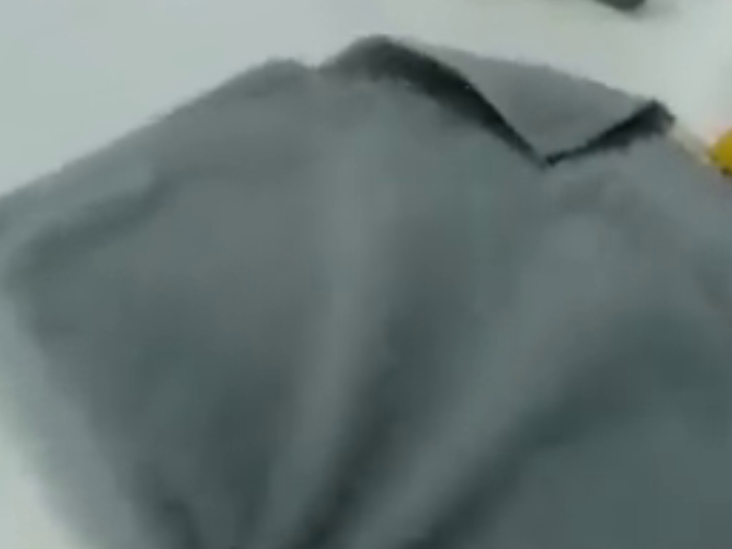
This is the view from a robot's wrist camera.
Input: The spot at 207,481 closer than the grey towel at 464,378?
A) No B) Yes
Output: B) Yes
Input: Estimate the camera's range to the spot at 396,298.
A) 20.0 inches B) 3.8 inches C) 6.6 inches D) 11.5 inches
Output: C) 6.6 inches
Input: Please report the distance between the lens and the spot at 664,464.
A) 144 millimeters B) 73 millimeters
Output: A) 144 millimeters
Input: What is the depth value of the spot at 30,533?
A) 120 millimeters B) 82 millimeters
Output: A) 120 millimeters
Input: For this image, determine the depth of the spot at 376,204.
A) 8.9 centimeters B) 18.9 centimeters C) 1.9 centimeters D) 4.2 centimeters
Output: B) 18.9 centimeters
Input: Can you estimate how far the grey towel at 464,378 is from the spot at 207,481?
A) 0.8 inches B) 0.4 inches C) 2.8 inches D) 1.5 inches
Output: C) 2.8 inches
